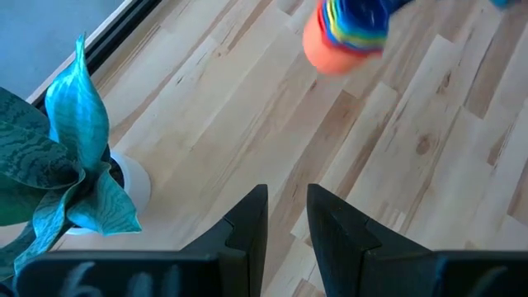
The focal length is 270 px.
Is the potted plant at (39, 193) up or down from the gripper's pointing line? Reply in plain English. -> To aim directly at the potted plant at (39, 193), the end effector must shift, in its own frame, down.
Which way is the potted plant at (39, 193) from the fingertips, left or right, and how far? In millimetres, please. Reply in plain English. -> Laterally, the potted plant at (39, 193) lies away from the gripper tips by 189 millimetres to the left.
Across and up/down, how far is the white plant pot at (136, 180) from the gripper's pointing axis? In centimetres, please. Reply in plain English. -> To line the gripper up with the white plant pot at (136, 180) in its own frame, it should move 16.6 centimetres to the left and 8.6 centimetres down.
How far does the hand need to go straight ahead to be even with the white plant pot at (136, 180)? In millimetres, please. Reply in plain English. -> To be level with the white plant pot at (136, 180), the gripper must still advance 190 millimetres.
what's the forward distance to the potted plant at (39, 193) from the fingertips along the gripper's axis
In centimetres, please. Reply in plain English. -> Measured along the approach axis, the fingertips are short of the potted plant at (39, 193) by 8.7 centimetres.
